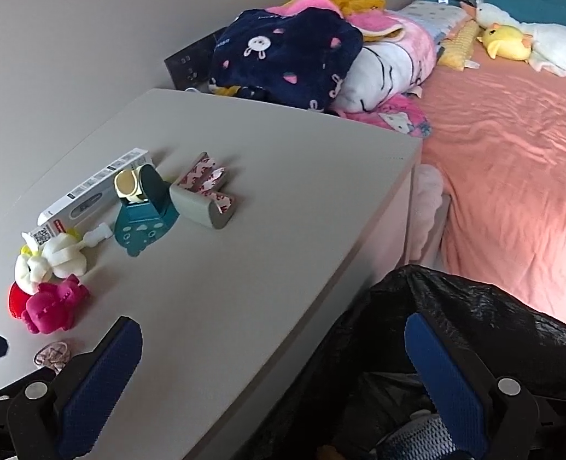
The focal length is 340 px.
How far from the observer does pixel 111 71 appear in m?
0.478

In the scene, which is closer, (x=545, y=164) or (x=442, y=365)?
(x=442, y=365)

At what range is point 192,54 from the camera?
1.916 ft

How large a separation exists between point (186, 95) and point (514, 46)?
45.88 inches

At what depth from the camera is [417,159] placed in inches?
12.37

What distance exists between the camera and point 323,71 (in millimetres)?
485

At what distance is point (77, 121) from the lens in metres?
0.467

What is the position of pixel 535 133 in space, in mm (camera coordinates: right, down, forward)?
(658, -246, 665)

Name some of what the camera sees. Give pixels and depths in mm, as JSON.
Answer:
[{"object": "black trash bag", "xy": [519, 350], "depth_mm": 266}]

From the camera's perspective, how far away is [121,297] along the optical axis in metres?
0.258

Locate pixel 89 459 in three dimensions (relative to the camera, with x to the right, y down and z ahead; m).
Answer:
(-0.137, 0.165, 0.168)

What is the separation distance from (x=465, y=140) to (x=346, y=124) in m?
0.502

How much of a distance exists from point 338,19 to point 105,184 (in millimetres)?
427

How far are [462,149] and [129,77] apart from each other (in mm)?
701

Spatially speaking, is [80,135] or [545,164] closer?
[80,135]

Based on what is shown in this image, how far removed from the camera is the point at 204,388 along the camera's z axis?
0.197 m

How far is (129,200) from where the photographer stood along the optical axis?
11.78 inches

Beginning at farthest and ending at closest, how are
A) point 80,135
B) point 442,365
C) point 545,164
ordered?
point 545,164 > point 80,135 > point 442,365
